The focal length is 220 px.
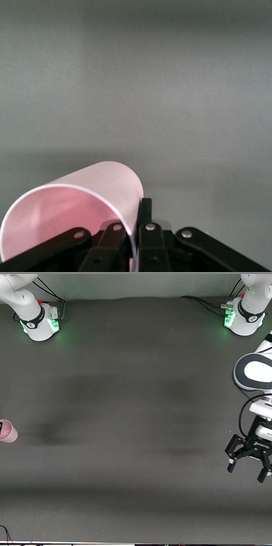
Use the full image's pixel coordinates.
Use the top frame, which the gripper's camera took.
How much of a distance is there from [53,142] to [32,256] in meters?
0.25

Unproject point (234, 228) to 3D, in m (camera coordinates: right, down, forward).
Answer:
(0.159, 0.148, 0.341)

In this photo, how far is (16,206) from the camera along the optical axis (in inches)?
5.57

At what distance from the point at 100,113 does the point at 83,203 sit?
0.518 feet

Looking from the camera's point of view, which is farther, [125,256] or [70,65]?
[70,65]

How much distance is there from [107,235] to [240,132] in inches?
11.01

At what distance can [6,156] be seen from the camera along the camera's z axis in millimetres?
341

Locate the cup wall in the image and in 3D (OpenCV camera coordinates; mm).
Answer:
(108, 181), at (-18, 30, 146)

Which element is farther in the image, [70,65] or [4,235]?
[70,65]

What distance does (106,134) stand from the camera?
1.088ft

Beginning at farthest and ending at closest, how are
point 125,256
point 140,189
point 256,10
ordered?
point 256,10 → point 140,189 → point 125,256

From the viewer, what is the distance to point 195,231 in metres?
0.11

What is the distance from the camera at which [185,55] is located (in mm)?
316

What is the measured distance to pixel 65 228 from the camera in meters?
0.18

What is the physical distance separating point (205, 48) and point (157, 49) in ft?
0.23

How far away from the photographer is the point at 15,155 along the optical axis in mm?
340

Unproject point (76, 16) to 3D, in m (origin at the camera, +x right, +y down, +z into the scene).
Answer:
(-0.084, -0.170, 0.315)

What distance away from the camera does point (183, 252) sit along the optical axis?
0.10m
